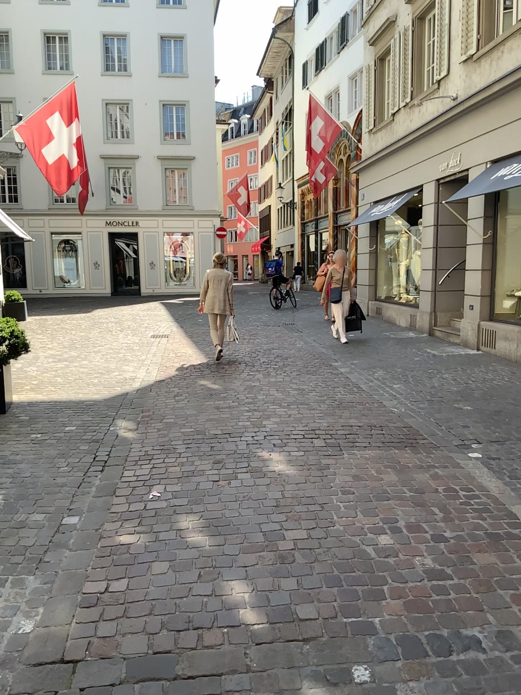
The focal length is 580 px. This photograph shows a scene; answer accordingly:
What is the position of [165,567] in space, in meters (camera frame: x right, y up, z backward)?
(-0.49, -1.12, -2.93)

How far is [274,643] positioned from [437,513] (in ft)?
5.13

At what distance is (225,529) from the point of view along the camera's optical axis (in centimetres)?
331

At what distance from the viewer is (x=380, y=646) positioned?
2.31 meters

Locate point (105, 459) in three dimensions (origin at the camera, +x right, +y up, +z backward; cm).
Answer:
(-121, -88, -450)

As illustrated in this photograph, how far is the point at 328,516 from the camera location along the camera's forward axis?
346cm

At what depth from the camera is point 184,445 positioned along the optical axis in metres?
4.78

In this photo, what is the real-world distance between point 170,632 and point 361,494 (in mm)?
1711

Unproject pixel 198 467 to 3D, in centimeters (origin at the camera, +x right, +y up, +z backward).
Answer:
(-47, -90, -430)

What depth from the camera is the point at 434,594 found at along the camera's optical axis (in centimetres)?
267

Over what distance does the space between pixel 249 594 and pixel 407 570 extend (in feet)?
2.63

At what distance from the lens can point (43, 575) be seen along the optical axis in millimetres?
2902

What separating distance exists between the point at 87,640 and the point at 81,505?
1.37 meters

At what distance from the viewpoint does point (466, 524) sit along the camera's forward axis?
3.38 m

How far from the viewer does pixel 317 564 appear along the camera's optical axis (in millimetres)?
2918

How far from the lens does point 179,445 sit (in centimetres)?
479
